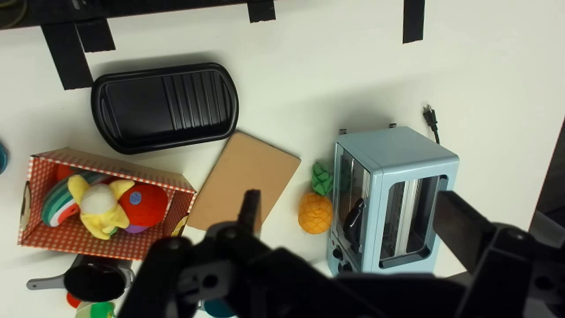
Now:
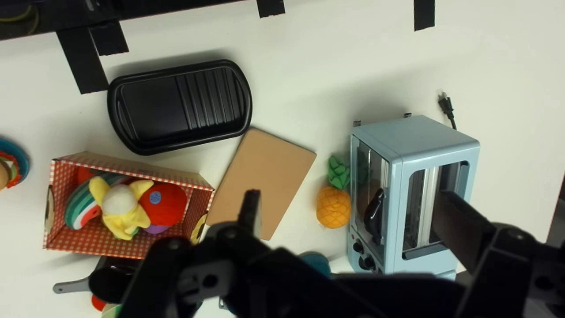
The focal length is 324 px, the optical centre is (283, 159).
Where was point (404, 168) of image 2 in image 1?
[385, 179]
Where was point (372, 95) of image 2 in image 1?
[358, 105]
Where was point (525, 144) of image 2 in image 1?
[504, 158]
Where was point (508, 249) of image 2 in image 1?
on the gripper
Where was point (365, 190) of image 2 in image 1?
[347, 198]
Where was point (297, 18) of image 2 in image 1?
[288, 24]
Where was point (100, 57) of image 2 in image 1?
[86, 54]
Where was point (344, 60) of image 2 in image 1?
[332, 69]
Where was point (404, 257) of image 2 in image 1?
[381, 265]
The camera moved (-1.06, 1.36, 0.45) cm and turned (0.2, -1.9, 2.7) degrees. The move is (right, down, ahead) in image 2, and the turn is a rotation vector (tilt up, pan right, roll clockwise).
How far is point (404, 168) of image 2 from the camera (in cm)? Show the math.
Match in image 1: (385, 179)
Lens distortion: small
Corrected for the turn = (385, 179) rotated by (-0.2, 1.9, -2.7) degrees = (398, 175)
Shift in y = 175 - 168 = 7 px, too small to triangulate
Estimated depth ≈ 58.5 cm
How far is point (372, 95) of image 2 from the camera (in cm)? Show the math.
Match in image 1: (358, 105)
Lens distortion: small
Corrected for the turn = (358, 105) rotated by (-0.2, 1.9, -2.7) degrees = (367, 102)
Shift in y = 102 - 95 = 7 px, too small to triangulate
Estimated depth ≈ 73.7 cm
